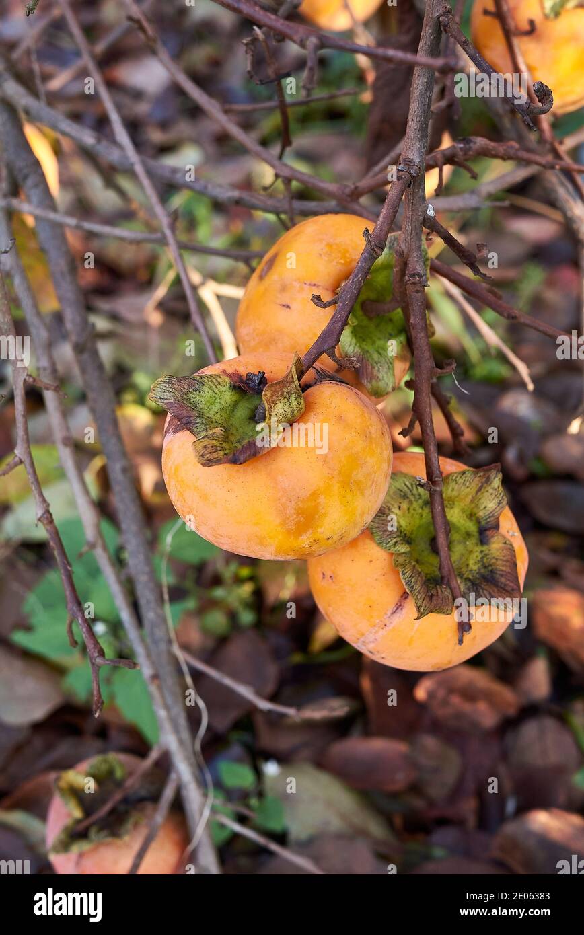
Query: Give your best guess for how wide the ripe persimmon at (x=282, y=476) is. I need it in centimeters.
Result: Maybe 7.3 centimeters.
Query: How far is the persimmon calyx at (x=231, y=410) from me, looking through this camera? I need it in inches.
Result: I'd estimate 14.5 inches.
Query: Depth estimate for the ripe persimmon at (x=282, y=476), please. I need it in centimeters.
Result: Around 35.6 centimeters.
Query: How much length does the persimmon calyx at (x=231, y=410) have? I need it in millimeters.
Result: 49 millimeters or so.
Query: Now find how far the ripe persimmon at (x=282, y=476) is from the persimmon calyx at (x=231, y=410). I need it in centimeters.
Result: approx 3.0 centimeters
